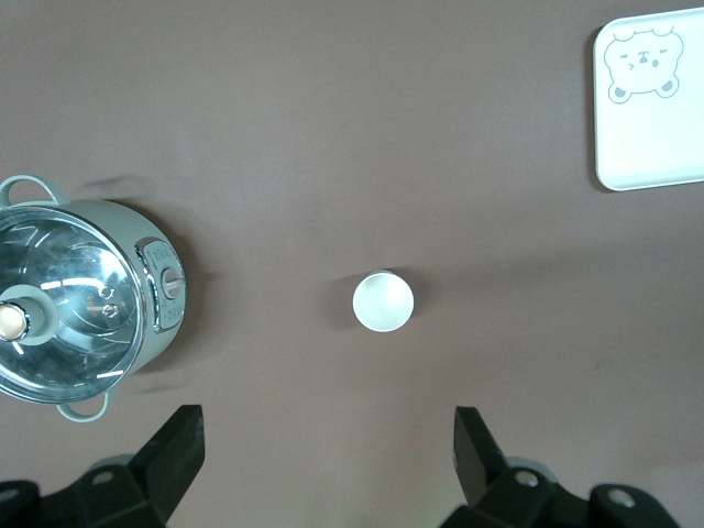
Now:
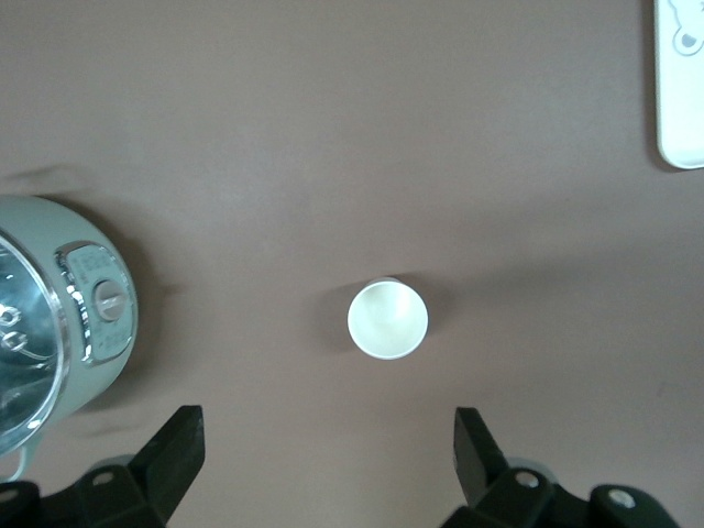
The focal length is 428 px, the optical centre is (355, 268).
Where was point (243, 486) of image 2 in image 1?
[265, 435]
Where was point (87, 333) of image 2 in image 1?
[157, 307]
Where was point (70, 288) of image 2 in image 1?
[146, 273]
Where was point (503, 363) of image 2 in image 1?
[474, 340]
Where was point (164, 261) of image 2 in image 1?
[207, 253]
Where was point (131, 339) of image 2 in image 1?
[182, 314]
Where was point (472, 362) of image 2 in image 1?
[449, 338]
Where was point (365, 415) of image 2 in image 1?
[364, 379]
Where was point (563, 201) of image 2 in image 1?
[523, 213]
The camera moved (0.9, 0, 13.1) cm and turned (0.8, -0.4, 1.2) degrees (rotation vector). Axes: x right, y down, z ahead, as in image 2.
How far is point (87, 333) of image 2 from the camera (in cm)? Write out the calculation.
Same point in image 1: (157, 307)
Lens distortion: small
With the camera's turn undone = (157, 307) rotated by (-0.8, 0.4, -1.2) degrees = (161, 317)
Parallax in x = 161 - 87 = 74 px
Pixels from centre = 161 - 355 = -194 px
Depth = (focal length * move right - pixels from centre * move ahead) / parallax = (428 * 0.9 - (-194) * 13.1) / 74 = (385.2 - (-2541.4)) / 74 = 2926.6 / 74 = 39.5 cm
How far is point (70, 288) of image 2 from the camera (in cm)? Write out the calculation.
Same point in image 1: (146, 273)
Lens distortion: small
With the camera's turn undone = (146, 273) rotated by (-0.8, 0.4, -1.2) degrees = (150, 283)
Parallax in x = 150 - 70 = 80 px
Pixels from centre = 150 - 355 = -205 px
Depth = (focal length * move right - pixels from centre * move ahead) / parallax = (428 * 0.9 - (-205) * 13.1) / 80 = (385.2 - (-2685.5)) / 80 = 3070.7 / 80 = 38.4 cm
